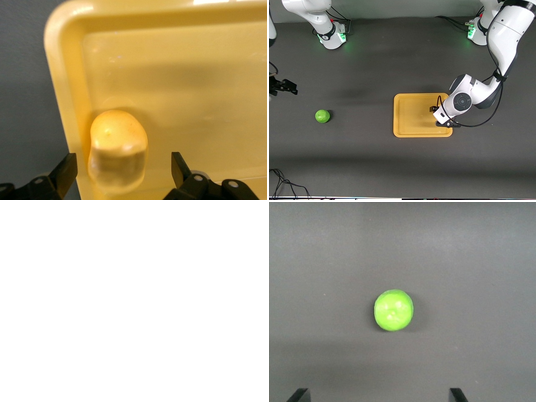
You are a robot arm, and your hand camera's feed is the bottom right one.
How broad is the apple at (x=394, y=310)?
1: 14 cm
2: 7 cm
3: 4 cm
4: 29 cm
2: 7 cm
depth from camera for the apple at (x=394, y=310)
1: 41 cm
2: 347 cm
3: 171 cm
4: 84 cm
1: 41 cm
